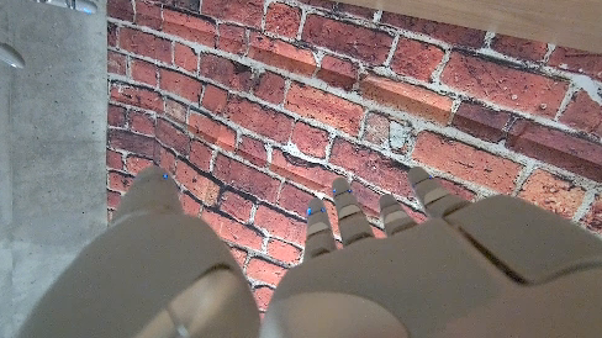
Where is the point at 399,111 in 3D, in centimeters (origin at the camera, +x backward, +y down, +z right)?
(-49.9, -9.8, 18.4)

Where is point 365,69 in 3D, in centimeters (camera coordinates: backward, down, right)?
(-52.2, -17.5, 12.7)

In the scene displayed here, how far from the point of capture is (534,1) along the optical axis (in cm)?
30.2

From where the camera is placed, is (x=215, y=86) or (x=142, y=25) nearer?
(x=215, y=86)

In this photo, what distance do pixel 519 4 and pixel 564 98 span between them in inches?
7.28

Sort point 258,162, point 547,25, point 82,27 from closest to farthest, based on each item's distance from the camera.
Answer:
point 547,25
point 258,162
point 82,27

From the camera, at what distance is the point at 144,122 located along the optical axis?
0.840 m

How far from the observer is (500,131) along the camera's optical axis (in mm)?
445

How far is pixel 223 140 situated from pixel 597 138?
2.311ft

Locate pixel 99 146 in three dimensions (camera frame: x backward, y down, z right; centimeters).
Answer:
(-95.7, -6.8, -65.5)

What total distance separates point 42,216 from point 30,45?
44.9 cm

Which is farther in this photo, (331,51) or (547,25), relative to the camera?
(331,51)

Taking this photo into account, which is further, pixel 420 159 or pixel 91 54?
pixel 91 54

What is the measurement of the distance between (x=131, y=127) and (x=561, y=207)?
1053mm

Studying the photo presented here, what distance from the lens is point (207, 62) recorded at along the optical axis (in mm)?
700

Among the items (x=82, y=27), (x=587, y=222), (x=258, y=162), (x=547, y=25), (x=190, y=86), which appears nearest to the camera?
(x=547, y=25)

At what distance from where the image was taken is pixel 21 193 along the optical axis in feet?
2.728

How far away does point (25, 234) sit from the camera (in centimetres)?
86.6

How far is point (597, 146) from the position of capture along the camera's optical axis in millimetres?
389

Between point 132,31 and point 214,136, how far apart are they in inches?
15.21

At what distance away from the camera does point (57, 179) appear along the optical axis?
89.2cm

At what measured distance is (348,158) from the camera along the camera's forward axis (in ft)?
1.815

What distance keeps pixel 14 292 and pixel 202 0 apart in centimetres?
95.8
